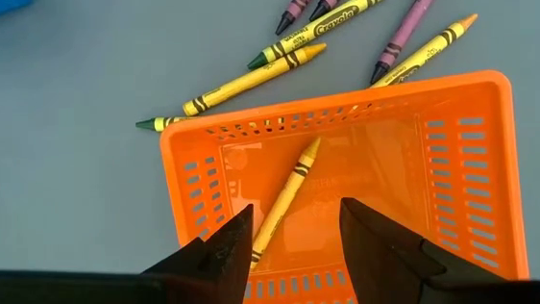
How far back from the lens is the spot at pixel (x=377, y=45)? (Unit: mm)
188 millimeters

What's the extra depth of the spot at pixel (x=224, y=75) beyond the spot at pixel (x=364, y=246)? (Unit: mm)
108 millimeters

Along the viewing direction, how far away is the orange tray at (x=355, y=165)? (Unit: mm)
191 millimeters

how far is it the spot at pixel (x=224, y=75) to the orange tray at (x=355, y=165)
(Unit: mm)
97 millimeters

